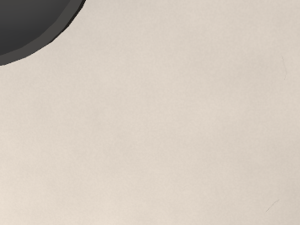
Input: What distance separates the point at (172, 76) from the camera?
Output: 122 mm.
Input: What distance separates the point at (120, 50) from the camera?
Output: 125 mm.
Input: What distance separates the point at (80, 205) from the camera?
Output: 142 mm.
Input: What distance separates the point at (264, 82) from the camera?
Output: 114 mm.
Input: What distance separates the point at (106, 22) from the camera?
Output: 125 mm.
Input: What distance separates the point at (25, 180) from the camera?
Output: 146 mm.
